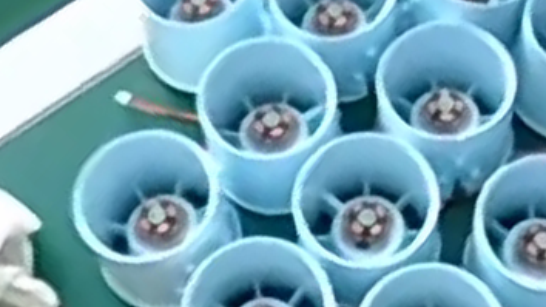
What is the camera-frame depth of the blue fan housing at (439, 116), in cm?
43.0
